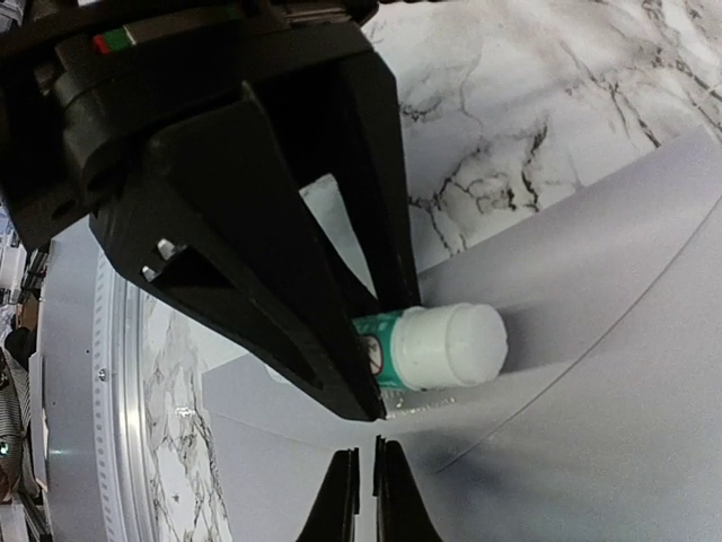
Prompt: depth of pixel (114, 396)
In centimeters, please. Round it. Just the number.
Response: 25

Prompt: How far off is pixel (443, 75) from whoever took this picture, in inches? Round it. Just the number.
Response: 5

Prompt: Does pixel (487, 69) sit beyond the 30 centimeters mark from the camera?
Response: no

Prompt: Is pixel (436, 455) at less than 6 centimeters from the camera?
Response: no

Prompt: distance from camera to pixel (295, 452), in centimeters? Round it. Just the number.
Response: 13

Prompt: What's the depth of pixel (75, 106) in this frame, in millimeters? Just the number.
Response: 40

